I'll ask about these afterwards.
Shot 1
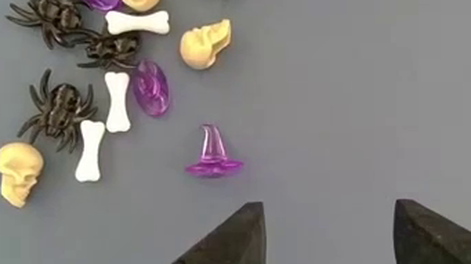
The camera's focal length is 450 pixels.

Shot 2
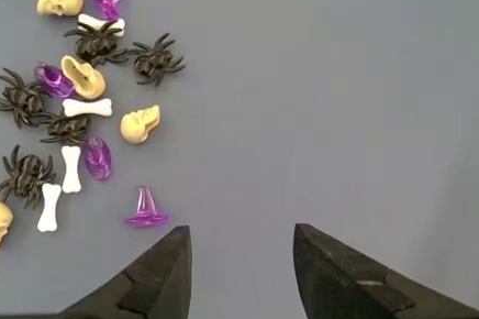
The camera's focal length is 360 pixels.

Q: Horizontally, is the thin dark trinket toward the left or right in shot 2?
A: left
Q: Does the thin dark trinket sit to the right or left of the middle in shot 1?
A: left
